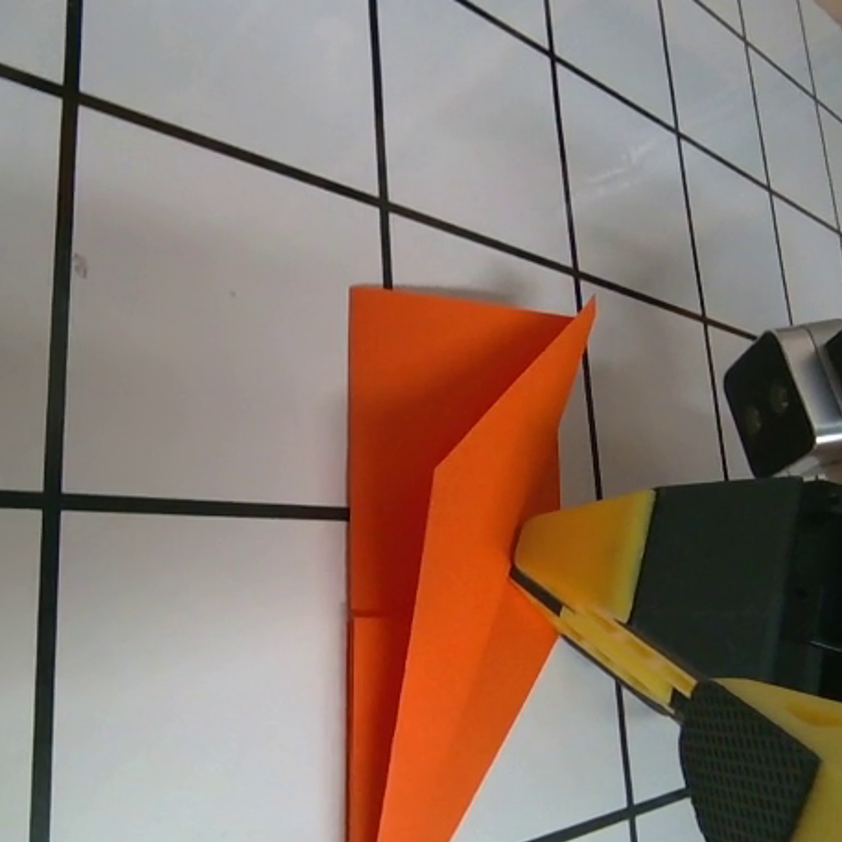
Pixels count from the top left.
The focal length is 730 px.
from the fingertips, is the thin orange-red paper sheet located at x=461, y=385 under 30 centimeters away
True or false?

true

